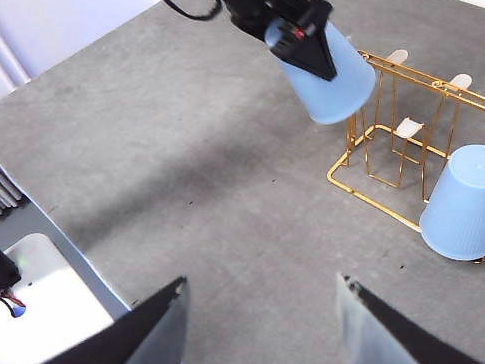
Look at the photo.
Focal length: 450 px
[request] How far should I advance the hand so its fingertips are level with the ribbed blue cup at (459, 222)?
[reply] 30.9 centimeters.
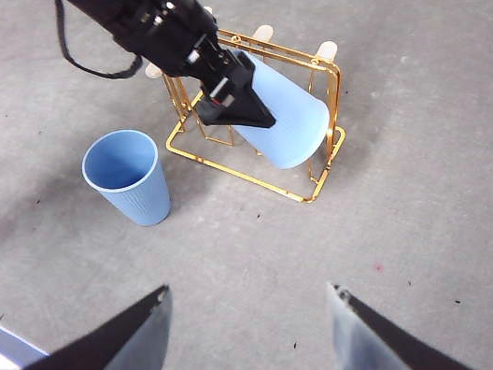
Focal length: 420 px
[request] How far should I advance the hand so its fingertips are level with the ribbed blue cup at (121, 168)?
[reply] 40.0 centimeters.
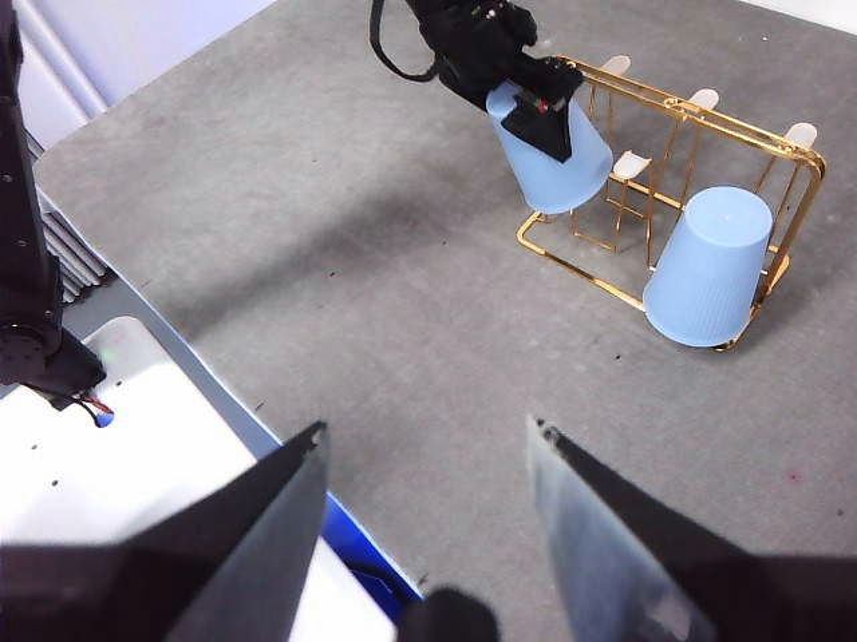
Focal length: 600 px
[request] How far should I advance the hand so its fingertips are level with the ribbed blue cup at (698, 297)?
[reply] 31.7 centimeters.
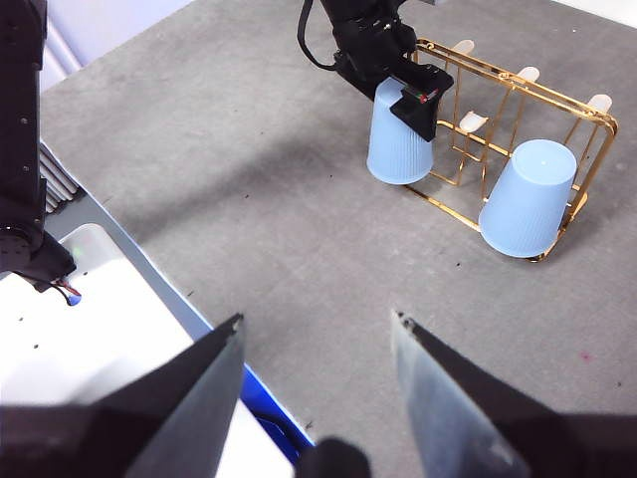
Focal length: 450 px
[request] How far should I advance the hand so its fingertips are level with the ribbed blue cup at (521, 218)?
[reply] 31.4 centimeters.
